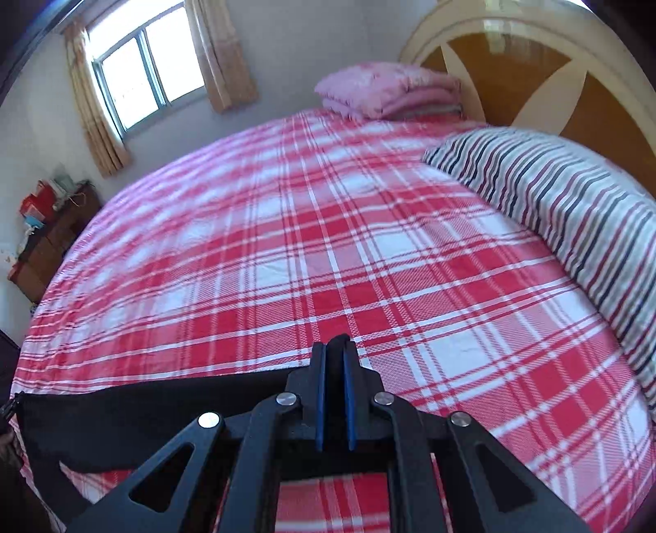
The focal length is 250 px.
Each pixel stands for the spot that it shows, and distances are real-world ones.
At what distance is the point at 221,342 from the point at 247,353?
4.2 centimetres

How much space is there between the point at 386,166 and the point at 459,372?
40.9 cm

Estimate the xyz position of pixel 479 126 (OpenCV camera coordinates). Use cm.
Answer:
(47.6, -49.2, 57.8)

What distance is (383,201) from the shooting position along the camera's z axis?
1.258 ft

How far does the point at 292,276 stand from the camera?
0.321 meters

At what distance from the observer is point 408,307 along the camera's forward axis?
25.3cm

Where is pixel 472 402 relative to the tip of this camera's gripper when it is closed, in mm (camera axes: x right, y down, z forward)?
(115, 61, 34)

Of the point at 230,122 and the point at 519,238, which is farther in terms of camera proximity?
the point at 230,122

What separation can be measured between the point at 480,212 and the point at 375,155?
273 mm

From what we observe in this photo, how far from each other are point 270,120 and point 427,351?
203.6cm

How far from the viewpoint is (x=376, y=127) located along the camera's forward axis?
0.624 metres

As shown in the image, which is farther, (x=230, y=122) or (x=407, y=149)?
(x=230, y=122)

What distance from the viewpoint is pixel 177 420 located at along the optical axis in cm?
16.5

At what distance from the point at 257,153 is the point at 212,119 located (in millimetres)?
1432

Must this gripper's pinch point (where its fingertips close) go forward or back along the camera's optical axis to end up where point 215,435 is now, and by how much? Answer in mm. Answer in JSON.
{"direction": "back", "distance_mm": 71}

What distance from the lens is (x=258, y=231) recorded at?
0.400m

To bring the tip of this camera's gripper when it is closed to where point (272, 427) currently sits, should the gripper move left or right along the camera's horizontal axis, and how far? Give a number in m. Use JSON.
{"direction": "left", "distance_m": 0.017}

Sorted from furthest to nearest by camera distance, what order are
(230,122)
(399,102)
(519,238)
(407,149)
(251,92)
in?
1. (230,122)
2. (251,92)
3. (399,102)
4. (407,149)
5. (519,238)

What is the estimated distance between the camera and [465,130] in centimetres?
56.2

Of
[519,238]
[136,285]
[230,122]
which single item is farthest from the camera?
[230,122]

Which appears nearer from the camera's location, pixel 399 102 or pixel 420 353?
pixel 420 353

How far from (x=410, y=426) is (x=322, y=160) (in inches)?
22.71

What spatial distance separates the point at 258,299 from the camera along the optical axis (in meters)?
0.307

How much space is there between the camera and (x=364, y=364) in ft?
0.727

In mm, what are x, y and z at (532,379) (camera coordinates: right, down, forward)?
(177, 84, 153)

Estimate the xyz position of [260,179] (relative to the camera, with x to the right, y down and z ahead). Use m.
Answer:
(-0.162, -0.242, 0.544)

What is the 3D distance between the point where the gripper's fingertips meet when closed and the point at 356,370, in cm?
3.6
